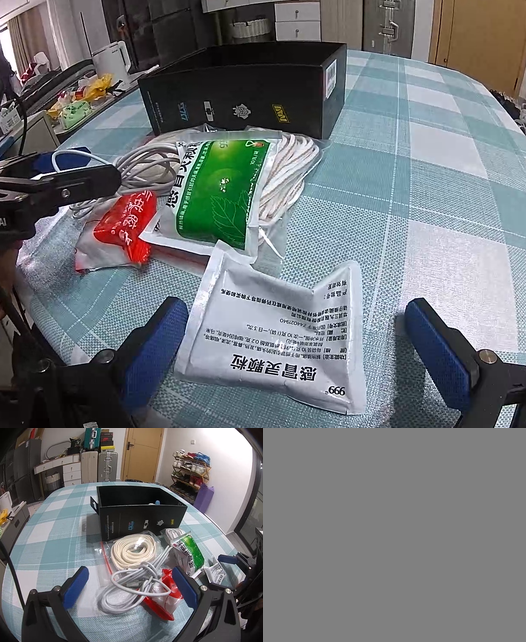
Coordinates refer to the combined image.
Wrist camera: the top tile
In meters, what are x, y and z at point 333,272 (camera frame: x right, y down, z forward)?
(0.033, 0.027, 0.120)

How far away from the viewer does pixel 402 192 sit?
0.536 ft

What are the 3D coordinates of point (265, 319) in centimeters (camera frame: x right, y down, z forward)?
(0.1, 4.5, 10.8)

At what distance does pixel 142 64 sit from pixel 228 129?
3086 mm

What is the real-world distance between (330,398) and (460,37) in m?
2.531

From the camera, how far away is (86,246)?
0.462 feet

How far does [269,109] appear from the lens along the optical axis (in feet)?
0.618

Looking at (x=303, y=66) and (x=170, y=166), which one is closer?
(x=303, y=66)

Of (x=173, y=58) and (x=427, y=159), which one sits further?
(x=173, y=58)

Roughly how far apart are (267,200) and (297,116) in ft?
0.263

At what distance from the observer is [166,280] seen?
13.9 centimetres

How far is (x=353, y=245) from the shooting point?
0.140 meters

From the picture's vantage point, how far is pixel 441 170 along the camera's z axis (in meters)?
0.176

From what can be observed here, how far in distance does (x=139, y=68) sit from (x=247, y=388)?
10.851ft

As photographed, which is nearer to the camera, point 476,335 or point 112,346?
point 476,335

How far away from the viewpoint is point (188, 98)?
0.208 m

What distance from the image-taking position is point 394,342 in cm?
9.8
